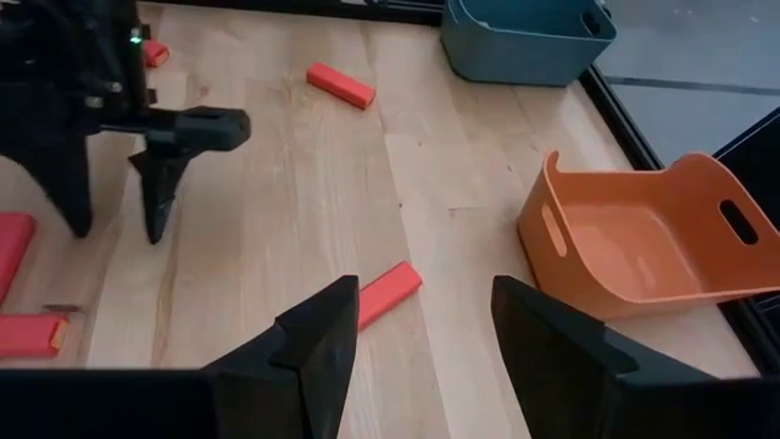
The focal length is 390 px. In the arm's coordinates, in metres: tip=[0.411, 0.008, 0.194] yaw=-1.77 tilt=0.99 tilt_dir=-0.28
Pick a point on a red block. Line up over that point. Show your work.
Red block: pixel (31, 331)
Going straight down, the gripper lands at: (369, 414)
Error right in the image: about -0.219 m
Error up in the image: about 0.036 m
Image right, in the arm's axes = (cos(yaw), sin(yaw)) = (cos(-1.77), sin(-1.77)) = (-0.198, -0.980)
Image up, in the arm's axes = (-sin(yaw), cos(yaw)) = (0.980, -0.198)
Move = error right * image right + error up * image up = -0.219 * (-0.198, -0.980) + 0.036 * (0.980, -0.198) = (0.079, 0.207) m
Target = tip + move = (0.411, 0.008) + (0.079, 0.207) = (0.490, 0.215) m
Length of the move = sqrt(0.079^2 + 0.207^2) = 0.222 m
Lined up before moving (within 0.02 m)? 0.222 >= 0.02, so no
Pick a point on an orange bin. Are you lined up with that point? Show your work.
Orange bin: pixel (653, 242)
Going straight down, the gripper lands at: (369, 414)
Error right in the image: about 0.289 m
Error up in the image: about 0.172 m
Image right, in the arm's axes = (cos(yaw), sin(yaw)) = (cos(-1.77), sin(-1.77)) = (-0.198, -0.980)
Image up, in the arm's axes = (-sin(yaw), cos(yaw)) = (0.980, -0.198)
Move = error right * image right + error up * image up = 0.289 * (-0.198, -0.980) + 0.172 * (0.980, -0.198) = (0.111, -0.317) m
Target = tip + move = (0.411, 0.008) + (0.111, -0.317) = (0.522, -0.309) m
Length of the move = sqrt(0.111^2 + (-0.317)^2) = 0.336 m
Lined up (within 0.02 m)? 0.336 >= 0.02, so no
